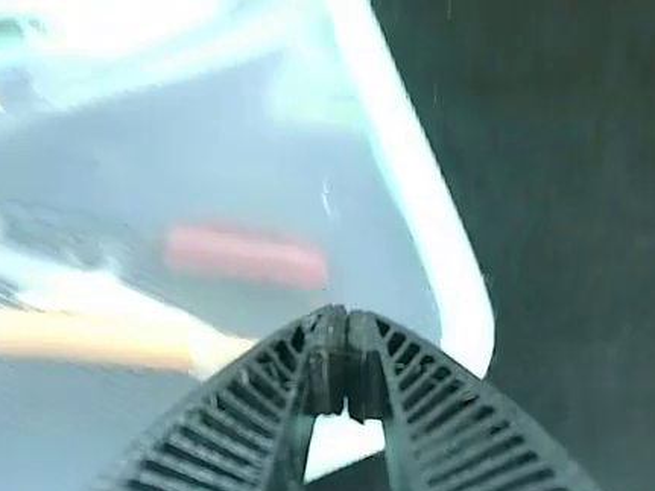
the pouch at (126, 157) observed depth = 8.0 inches
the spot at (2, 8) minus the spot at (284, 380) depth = 4.3 inches
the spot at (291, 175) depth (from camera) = 7.8 inches
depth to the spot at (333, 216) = 7.6 inches
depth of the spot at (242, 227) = 7.6 inches
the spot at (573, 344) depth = 6.9 inches
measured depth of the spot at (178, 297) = 7.5 inches
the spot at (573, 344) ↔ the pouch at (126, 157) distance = 5.3 inches
